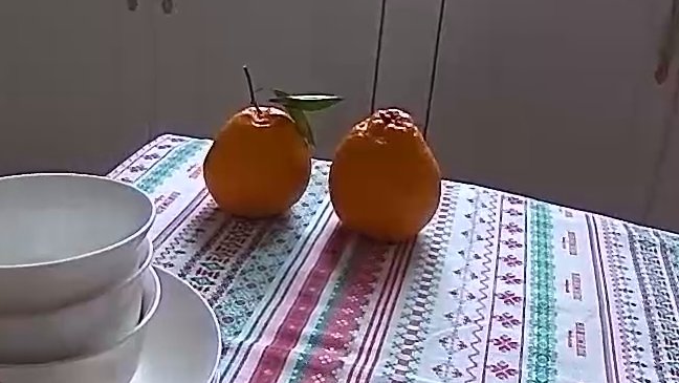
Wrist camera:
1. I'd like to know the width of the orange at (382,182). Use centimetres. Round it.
approximately 8 cm
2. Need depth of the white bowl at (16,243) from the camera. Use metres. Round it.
approximately 0.35 m
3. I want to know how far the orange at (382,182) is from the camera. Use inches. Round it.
approximately 21 in
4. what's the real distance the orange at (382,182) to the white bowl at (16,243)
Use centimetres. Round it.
approximately 27 cm
